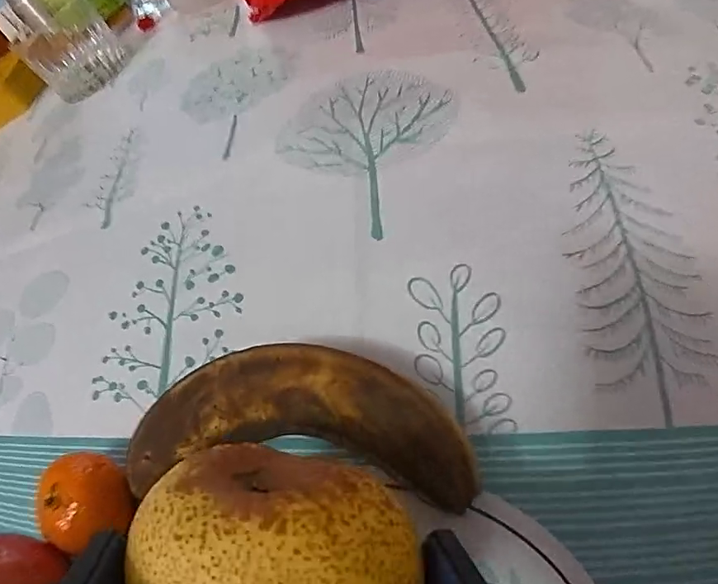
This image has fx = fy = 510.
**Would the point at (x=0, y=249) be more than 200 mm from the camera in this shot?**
yes

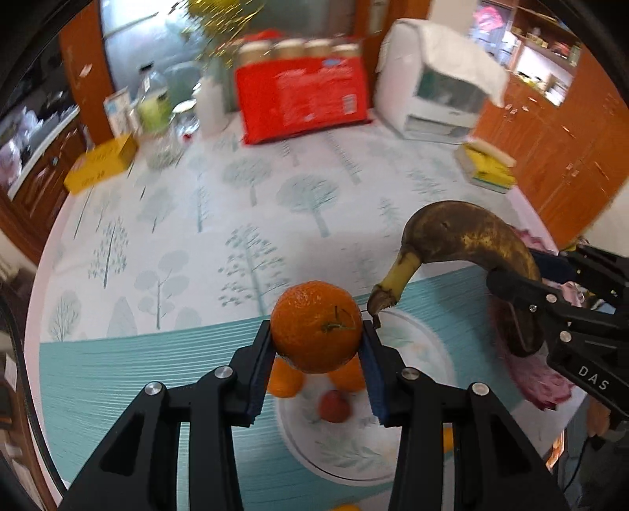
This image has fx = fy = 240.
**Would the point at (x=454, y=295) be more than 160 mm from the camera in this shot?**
yes

